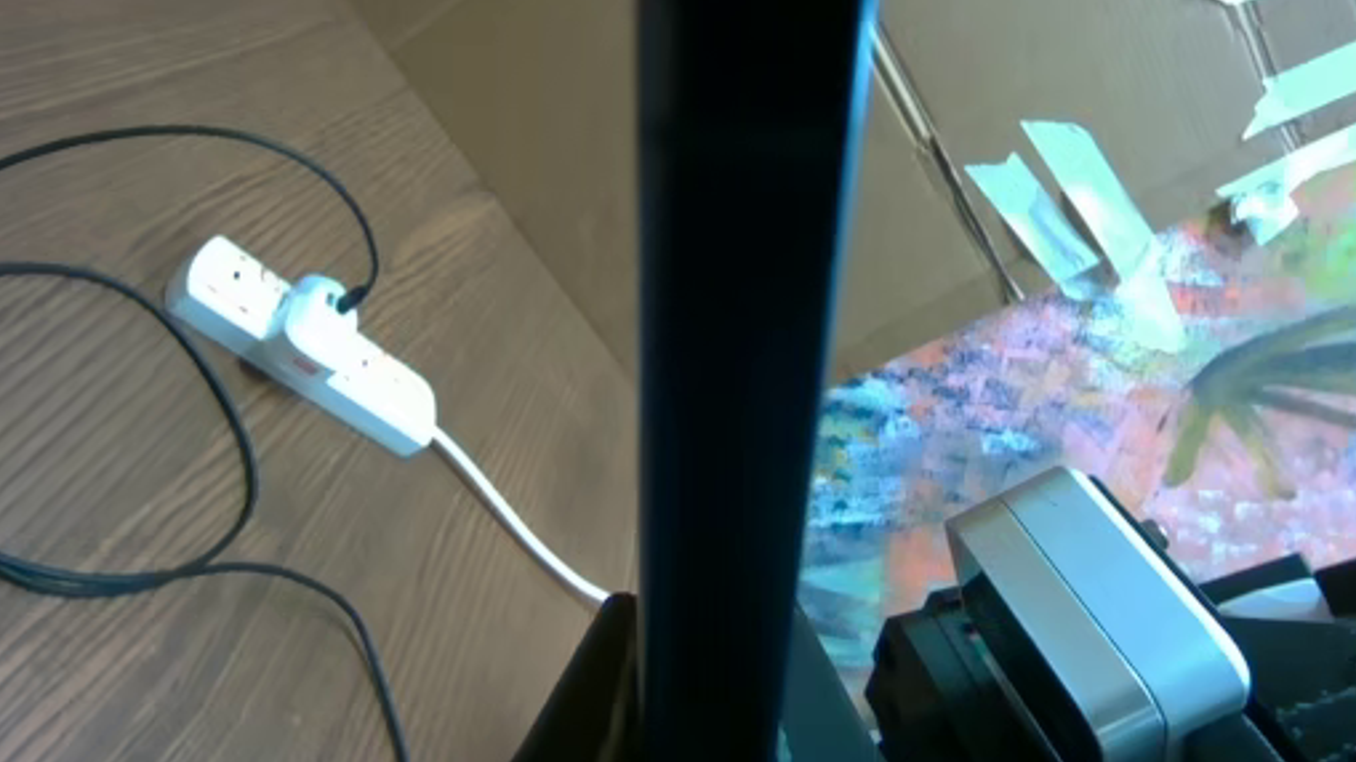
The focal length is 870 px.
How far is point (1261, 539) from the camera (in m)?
1.131
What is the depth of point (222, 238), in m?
0.561
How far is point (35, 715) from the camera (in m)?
0.369
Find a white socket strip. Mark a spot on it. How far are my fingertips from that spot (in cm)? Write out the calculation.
Where the fingertips would meet: at (659, 638), depth ≈ 9.5 cm
White socket strip: at (273, 318), depth ≈ 55.8 cm
Forward = object depth - fingertip depth = 55.8 - 9.5 = 46.3 cm
Right of the fingertips ≈ -25.4 cm
Down from the fingertips ≈ -4.2 cm
Straight-line distance = √(forward² + right² + down²) = √(46.3² + (-25.4)² + (-4.2)²) = 53.0 cm
